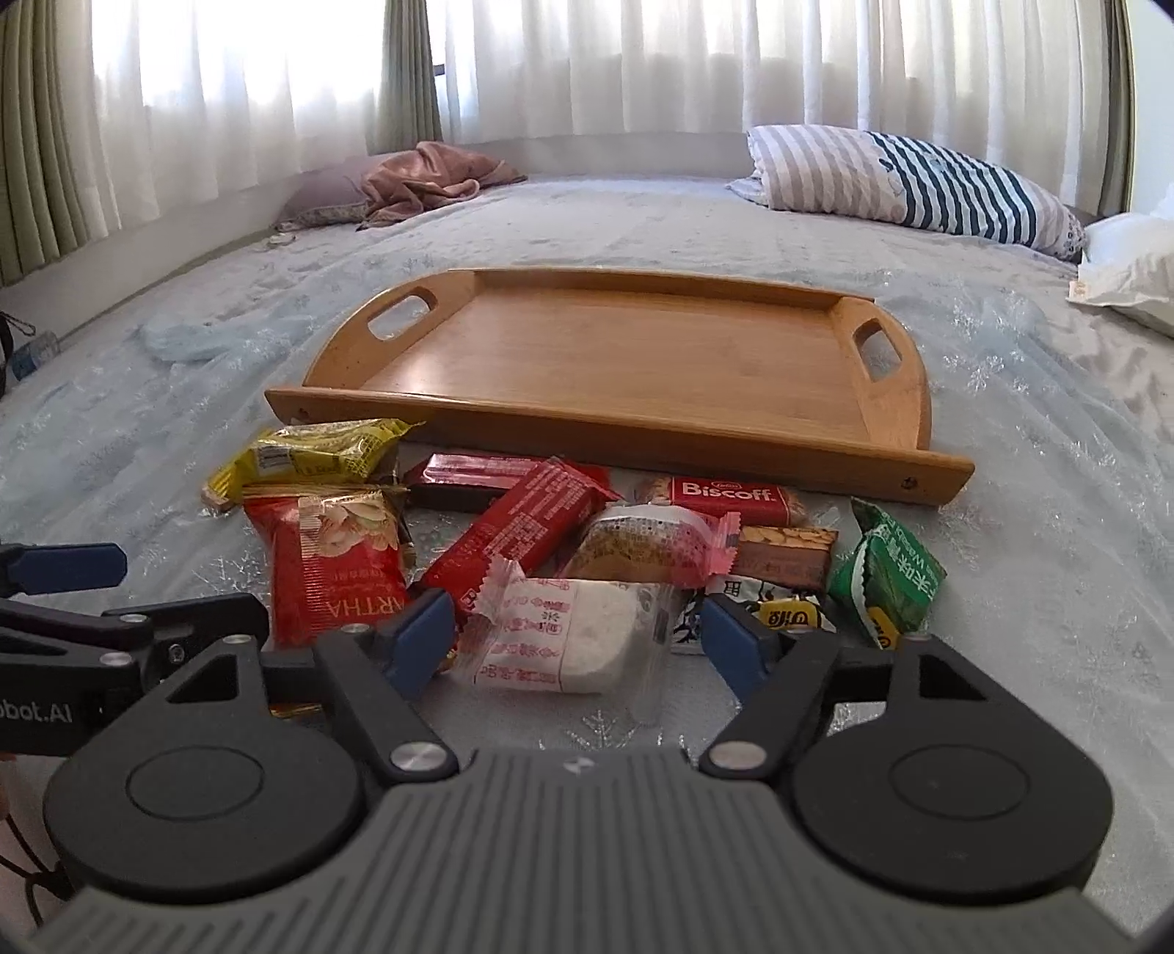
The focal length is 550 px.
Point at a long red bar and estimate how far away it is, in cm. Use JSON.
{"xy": [529, 529], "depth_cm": 18.8}
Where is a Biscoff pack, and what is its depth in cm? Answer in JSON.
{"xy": [723, 496], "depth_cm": 21.6}
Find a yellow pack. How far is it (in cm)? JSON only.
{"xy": [316, 452], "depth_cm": 20.0}
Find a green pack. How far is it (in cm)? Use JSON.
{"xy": [892, 580], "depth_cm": 15.2}
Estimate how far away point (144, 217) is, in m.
0.738
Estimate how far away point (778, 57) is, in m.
1.164
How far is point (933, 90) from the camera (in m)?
1.052
